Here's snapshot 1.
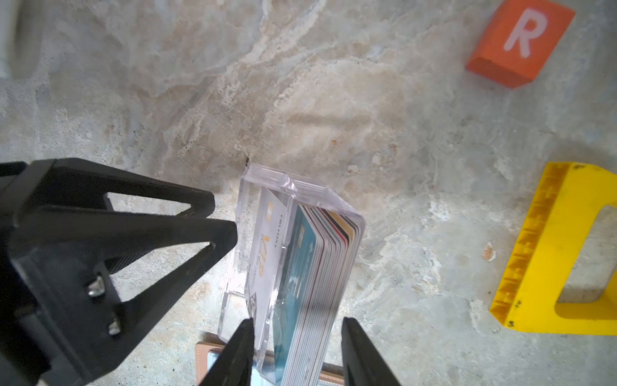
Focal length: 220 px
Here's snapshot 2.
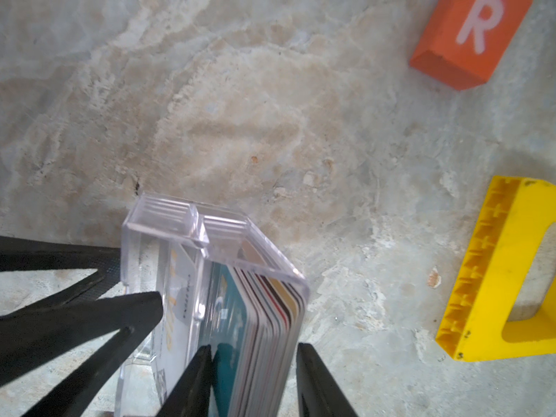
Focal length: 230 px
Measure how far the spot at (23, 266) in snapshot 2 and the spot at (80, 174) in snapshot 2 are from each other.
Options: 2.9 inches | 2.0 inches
2.0 inches
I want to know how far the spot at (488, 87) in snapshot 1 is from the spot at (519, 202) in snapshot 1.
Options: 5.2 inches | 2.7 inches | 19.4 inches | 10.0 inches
2.7 inches
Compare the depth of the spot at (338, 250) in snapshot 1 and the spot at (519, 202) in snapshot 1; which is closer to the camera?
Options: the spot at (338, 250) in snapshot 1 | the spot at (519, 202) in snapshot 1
the spot at (338, 250) in snapshot 1
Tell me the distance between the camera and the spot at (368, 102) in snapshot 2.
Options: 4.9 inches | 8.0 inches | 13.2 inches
4.9 inches
